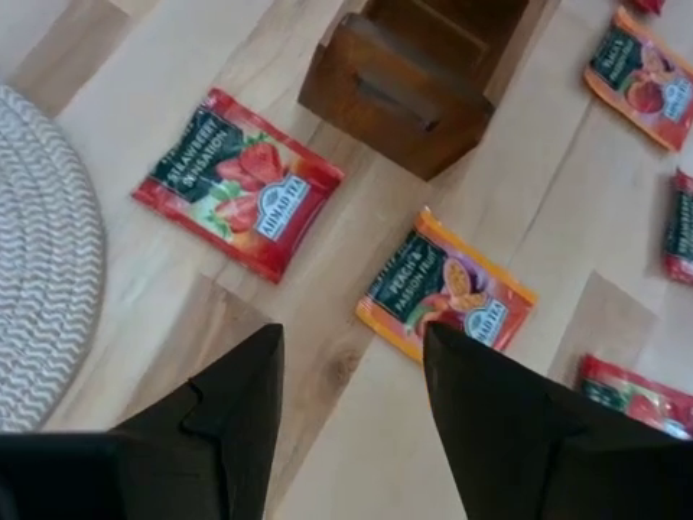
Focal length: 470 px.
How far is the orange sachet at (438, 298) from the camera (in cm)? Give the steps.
True size ≈ 7.0 cm
Edges: (389, 262), (503, 347)
Size in pixels = sqrt((503 - 389)^2 + (347 - 262)^2) = 142 px
Distance from the camera = focal length * true size / size in pixels = 470 * 7.0 / 142 = 23.2 cm
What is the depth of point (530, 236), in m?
0.25
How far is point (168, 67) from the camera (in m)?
0.22
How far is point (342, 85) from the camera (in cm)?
20.2
